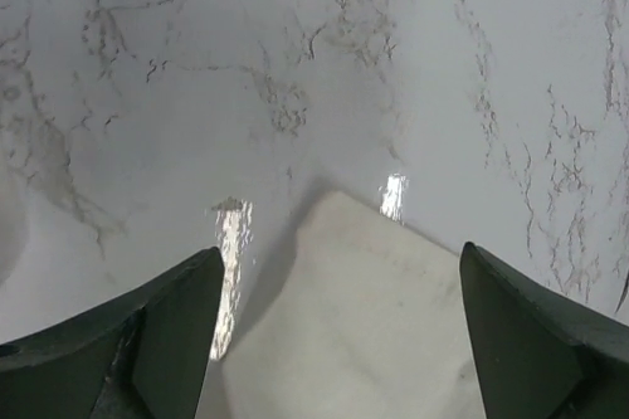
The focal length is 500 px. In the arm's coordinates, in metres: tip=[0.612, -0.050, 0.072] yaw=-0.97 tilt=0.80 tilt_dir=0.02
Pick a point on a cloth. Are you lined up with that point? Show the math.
Cloth: at (352, 386)
Spot straight below the gripper: (271, 210)
Offset right in the image ≈ 0.040 m
Offset up in the image ≈ -0.098 m
Image right, in the arm's axes = (cos(yaw), sin(yaw)) = (cos(-0.97), sin(-0.97)) = (0.565, -0.825)
Image up, in the arm's axes = (-sin(yaw), cos(yaw)) = (0.825, 0.565)
Move = offset right · image right + offset up · image up = 0.040 · (0.565, -0.825) + (-0.098) · (0.825, 0.565) = (-0.058, -0.088) m
New position = tip + move = (0.612, -0.050) + (-0.058, -0.088) = (0.554, -0.138) m
Distance to move = √((-0.058)² + (-0.088)²) = 0.105 m
Lined up (within 0.02 m)? 0.105 ≥ 0.02, so no
